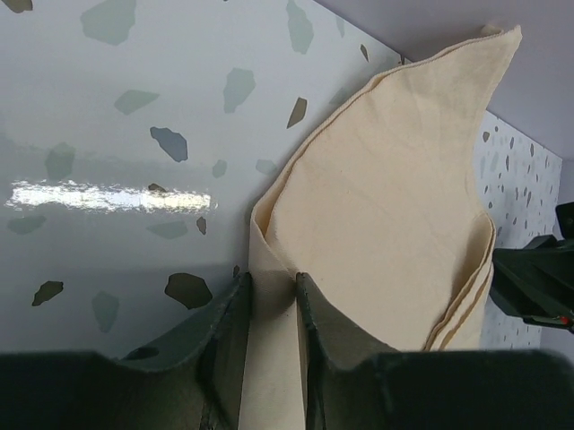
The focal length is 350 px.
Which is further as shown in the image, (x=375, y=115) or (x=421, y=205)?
(x=421, y=205)

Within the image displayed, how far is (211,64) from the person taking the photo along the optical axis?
13.2 centimetres

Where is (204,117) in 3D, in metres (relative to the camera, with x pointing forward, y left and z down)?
(0.132, 0.033, -0.038)

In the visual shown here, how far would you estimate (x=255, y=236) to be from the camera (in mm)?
147

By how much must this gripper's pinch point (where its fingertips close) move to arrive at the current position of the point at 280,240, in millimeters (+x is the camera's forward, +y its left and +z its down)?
(9, -3, -14)

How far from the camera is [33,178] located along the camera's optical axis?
0.097 metres

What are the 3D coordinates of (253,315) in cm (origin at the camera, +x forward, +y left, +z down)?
(14.8, 1.7, 4.1)

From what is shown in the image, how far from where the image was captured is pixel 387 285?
0.227 meters

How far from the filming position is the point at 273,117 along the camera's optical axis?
0.511 feet

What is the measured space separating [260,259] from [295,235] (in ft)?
0.082

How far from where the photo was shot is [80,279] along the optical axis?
0.354 feet

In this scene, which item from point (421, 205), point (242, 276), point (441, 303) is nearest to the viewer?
point (242, 276)

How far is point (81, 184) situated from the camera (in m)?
0.106

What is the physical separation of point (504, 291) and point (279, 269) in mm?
293

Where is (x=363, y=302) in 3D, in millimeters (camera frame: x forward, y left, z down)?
(210, -43, 51)

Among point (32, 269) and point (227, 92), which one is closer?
point (32, 269)

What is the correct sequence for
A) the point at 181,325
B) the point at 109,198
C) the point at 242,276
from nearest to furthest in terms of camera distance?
the point at 181,325 < the point at 109,198 < the point at 242,276

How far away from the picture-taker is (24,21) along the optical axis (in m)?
0.093

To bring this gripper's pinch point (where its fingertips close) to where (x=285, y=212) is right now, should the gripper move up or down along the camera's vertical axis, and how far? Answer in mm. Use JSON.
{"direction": "up", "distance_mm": 27}

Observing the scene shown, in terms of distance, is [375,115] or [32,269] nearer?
[32,269]

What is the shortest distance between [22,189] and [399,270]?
0.207m

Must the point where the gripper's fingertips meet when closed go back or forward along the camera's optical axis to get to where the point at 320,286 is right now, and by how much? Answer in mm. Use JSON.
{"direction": "forward", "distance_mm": 34}

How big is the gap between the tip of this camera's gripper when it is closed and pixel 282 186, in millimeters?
41

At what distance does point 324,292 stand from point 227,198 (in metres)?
0.076

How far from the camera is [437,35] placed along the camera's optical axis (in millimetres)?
200

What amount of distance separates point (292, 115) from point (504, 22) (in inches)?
5.05

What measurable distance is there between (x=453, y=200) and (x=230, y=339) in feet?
0.798
